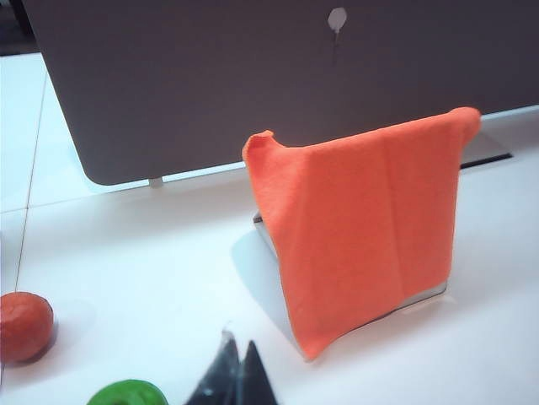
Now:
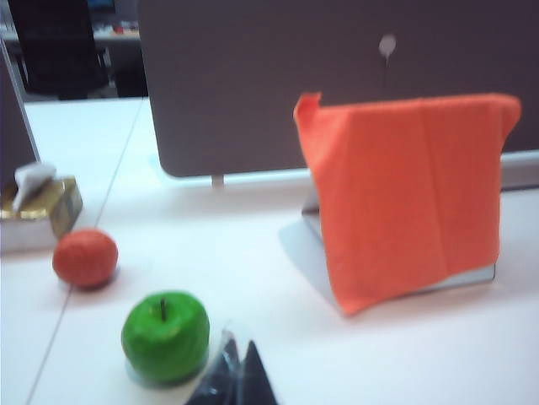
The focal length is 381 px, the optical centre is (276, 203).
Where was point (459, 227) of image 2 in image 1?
[417, 252]
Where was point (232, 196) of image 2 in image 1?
[173, 197]
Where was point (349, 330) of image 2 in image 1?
[313, 373]
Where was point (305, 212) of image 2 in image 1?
[257, 220]
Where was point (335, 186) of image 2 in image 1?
[294, 237]
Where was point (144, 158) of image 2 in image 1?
[63, 151]
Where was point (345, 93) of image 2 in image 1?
[292, 78]
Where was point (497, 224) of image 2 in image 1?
[453, 241]
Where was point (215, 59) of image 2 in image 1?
[135, 50]
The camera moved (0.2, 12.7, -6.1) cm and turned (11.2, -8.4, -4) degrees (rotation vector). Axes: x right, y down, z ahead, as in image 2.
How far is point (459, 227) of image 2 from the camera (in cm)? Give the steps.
In image 1: (417, 252)
Lens distortion: small
Without the rotation = (417, 252) rotated by (-11.2, 8.4, 4) degrees = (487, 351)
Parallax in y = 351 - 227 = 124 px
Pixels from centre = 351 - 203 = 148 px
Depth = (focal length * move down - pixels from centre * move ahead) / parallax = (381 * 12.7 - 148 * (-6.1)) / 124 = (4838.7 - (-902.8)) / 124 = 5741.5 / 124 = 46.3 cm
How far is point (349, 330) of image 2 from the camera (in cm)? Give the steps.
In image 1: (313, 373)
Lens distortion: small
Without the rotation = (313, 373) rotated by (-11.2, 8.4, 4) degrees = (362, 483)
Parallax in y = 483 - 330 = 153 px
Pixels from centre = 483 - 203 = 280 px
Depth = (focal length * move down - pixels from centre * move ahead) / parallax = (381 * 12.7 - 280 * (-6.1)) / 153 = (4838.7 - (-1708)) / 153 = 6546.7 / 153 = 42.8 cm
